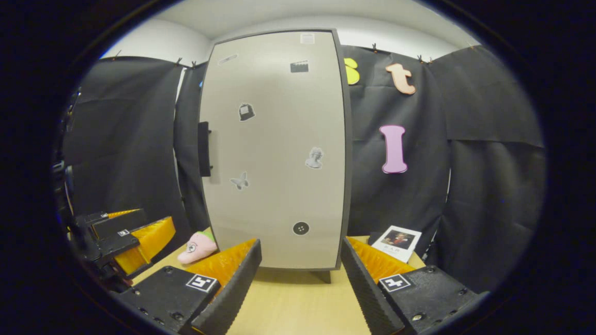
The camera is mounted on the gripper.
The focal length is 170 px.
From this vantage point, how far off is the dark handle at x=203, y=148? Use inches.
13.9 in
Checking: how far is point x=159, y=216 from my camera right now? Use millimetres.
873 mm
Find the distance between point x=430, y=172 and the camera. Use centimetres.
79.2 cm
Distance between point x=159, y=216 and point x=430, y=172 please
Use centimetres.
190.0 cm
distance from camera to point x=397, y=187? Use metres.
0.842 m
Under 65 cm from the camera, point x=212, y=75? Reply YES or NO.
YES
